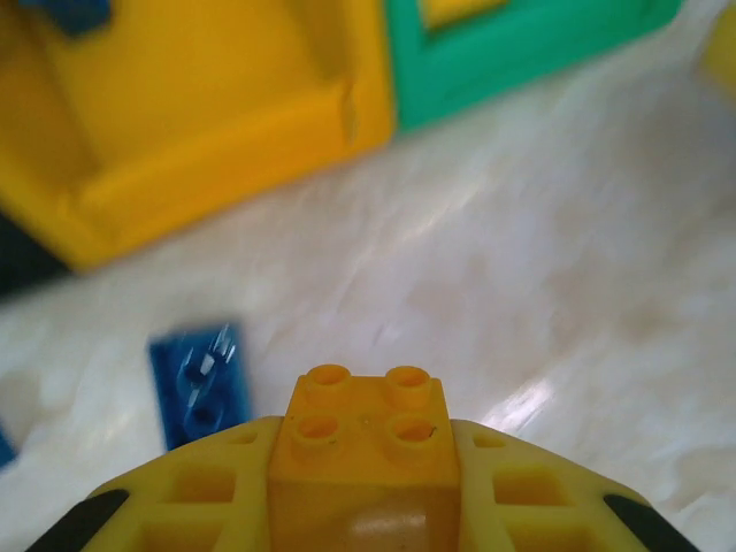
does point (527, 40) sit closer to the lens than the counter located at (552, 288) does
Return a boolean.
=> True
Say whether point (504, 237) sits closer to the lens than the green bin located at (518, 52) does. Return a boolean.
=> False
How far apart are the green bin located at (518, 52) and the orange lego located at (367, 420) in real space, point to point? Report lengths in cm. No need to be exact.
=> Somewhere around 15 cm.
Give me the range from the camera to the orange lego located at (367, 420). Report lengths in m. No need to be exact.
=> About 0.07 m.
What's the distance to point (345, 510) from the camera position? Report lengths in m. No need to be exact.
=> Looks like 0.07 m.
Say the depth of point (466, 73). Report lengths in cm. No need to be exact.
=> Estimated at 16 cm.
